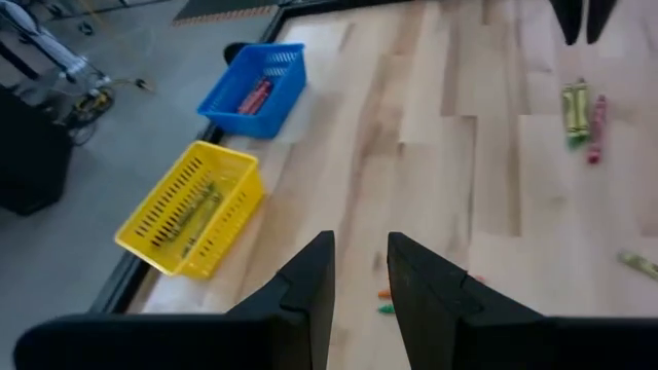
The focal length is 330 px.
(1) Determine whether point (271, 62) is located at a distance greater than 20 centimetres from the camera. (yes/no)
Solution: Yes
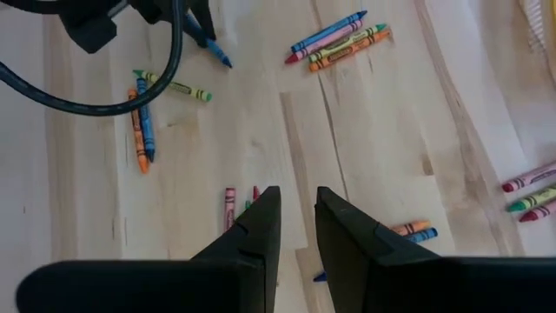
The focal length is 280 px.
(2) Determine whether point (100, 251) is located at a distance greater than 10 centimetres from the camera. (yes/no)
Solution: Yes
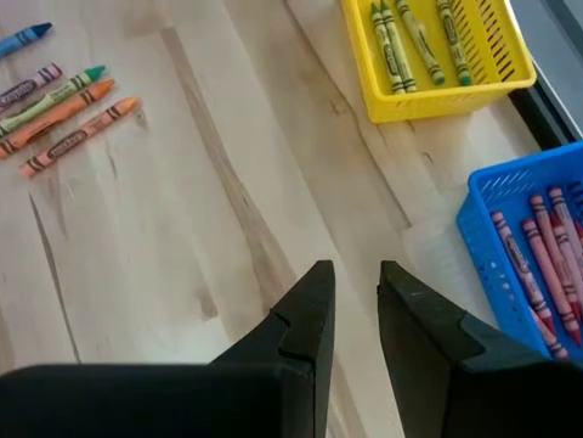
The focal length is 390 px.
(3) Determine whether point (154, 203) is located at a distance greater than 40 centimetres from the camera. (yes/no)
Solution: No
